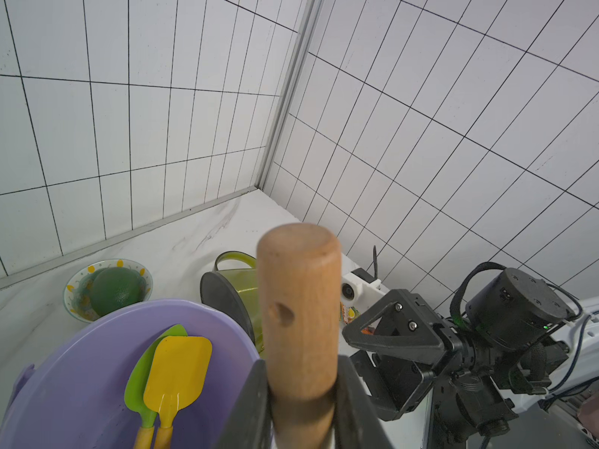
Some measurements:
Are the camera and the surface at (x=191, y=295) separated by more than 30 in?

No.

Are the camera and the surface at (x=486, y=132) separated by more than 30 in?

No.

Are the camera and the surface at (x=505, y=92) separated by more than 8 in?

Yes.

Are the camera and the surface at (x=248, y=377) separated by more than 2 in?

Yes.

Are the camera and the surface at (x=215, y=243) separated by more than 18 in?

Yes.

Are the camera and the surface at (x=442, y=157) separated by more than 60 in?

No.

